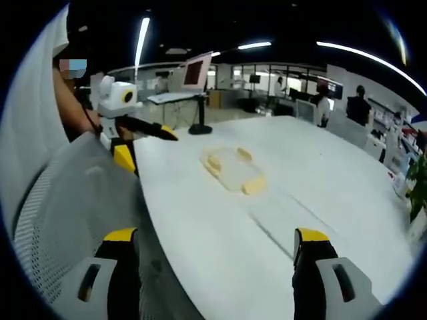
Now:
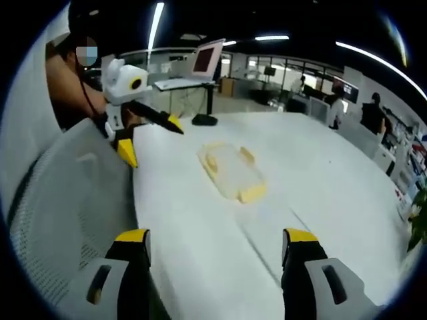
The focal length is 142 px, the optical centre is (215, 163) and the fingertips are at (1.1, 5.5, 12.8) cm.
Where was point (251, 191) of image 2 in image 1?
[253, 184]
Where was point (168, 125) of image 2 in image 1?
[162, 133]
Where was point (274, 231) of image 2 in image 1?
[280, 216]
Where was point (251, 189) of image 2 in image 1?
[253, 183]
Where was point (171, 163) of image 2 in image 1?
[174, 168]
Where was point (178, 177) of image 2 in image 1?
[184, 178]
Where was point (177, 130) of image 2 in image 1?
[171, 137]
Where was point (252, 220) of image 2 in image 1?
[257, 207]
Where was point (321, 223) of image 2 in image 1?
[323, 206]
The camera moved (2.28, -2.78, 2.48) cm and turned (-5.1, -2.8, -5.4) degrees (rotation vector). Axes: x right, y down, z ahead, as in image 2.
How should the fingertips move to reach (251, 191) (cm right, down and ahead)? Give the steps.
Same point in image 1: (253, 184)
Lens distortion: small
Corrected for the turn = (253, 184) rotated by (5.1, 2.8, 5.4) degrees = (259, 175)
Shift in y = 175 − 191 = -16 px
Pixels from centre = 175 − 163 = 12 px
Depth = (focal length × move down − pixels from centre × move ahead) ÷ shift = (142 × (-2.78) − 12 × 2.48) ÷ (-16) = (-394.76 − 29.76) ÷ (-16) = -424.52 ÷ (-16) = 26.5 cm
Right of the camera ≈ 7.1 cm
Down from the camera ≈ 5.4 cm
From the fingertips = (right, down, depth) − fingertips = (7.1, 5.4, 26.5) − (1.1, 5.5, 12.8) = (6.0, -0.1, 13.7) cm
Would the fingertips close on that exact spot? no
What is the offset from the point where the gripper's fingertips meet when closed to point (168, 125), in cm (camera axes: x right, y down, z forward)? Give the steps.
Same point in image 1: (162, 133)
Lens distortion: too large to triangulate
Depth ≈ 26.8 cm
Right of the camera ≈ -9.5 cm
Down from the camera ≈ -7.9 cm
From the fingertips = (right, down, depth) − fingertips = (-9.5, -7.9, 26.8) − (1.1, 5.5, 12.8) = (-10.6, -13.4, 14.0) cm
Would the fingertips close on that exact spot? no
